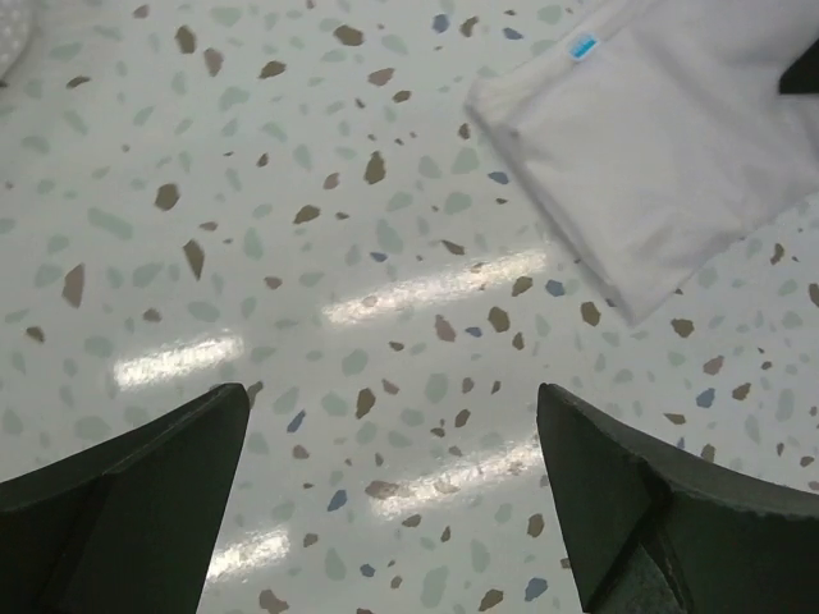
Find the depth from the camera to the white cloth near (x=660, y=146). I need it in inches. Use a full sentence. The range from the camera to the white cloth near (x=660, y=146) is 15.5 inches.
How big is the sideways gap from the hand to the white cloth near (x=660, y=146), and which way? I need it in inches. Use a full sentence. The lateral offset of the white cloth near (x=660, y=146) from the gripper fingertips is 8.0 inches right.
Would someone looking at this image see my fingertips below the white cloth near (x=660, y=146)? Yes.
